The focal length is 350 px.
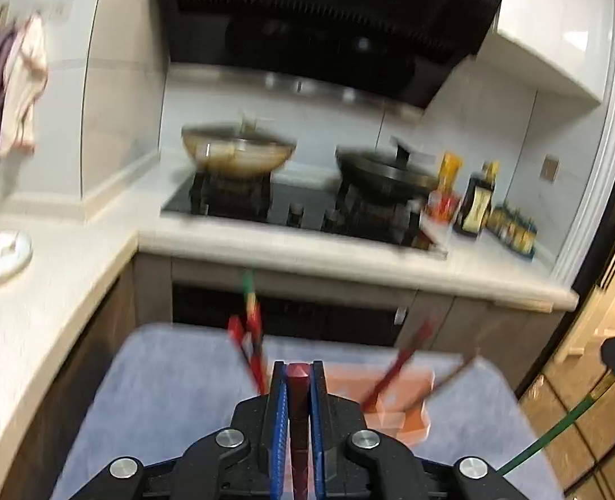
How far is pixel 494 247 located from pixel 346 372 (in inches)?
39.81

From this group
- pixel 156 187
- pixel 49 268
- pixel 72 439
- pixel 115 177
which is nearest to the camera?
pixel 72 439

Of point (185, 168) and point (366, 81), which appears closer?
point (366, 81)

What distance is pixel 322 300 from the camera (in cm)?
81.7

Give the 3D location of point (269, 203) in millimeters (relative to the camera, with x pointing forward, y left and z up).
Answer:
(975, 108, 132)

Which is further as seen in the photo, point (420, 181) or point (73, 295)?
point (420, 181)

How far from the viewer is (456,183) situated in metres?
1.324

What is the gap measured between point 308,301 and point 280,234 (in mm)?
169

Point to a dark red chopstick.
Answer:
[299,456]

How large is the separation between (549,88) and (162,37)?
141.4 cm

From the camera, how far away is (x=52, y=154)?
1.925ft

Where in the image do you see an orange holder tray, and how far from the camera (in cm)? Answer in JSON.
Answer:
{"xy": [401, 416], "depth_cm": 28.8}

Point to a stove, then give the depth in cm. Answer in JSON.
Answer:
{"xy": [297, 208], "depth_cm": 87.6}

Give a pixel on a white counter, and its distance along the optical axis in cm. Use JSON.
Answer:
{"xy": [32, 304], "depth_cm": 40.3}

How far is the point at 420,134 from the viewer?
4.039 ft

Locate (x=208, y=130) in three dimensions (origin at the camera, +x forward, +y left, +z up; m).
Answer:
(0.852, 0.256, 0.319)

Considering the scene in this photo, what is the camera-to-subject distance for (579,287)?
0.932 m

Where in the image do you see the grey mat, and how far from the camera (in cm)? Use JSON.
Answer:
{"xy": [162, 411], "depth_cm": 38.9}

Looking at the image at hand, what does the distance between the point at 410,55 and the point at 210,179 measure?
2.383ft

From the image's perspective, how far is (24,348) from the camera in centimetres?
32.6

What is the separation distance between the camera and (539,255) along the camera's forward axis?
1.115 meters

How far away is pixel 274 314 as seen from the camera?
826 millimetres
